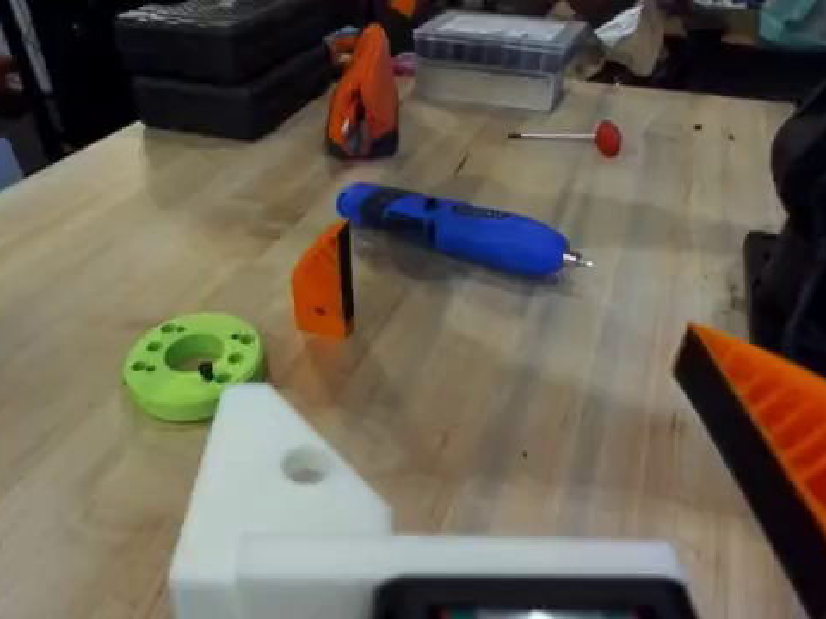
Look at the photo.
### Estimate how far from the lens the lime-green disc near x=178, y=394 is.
That's 37.6 centimeters.

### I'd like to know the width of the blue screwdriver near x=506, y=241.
About 4.3 centimeters across.

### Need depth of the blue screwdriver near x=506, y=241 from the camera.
Estimated at 48.3 centimeters.

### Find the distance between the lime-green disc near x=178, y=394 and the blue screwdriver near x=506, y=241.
Looks like 26.4 centimeters.

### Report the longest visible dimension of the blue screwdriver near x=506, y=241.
I make the blue screwdriver near x=506, y=241 about 22.0 centimeters.

